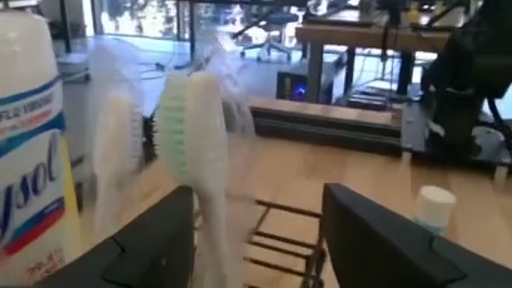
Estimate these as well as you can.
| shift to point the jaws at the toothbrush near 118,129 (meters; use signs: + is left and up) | [0.047, 0.005] |
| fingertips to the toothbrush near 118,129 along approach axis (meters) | 0.035 |
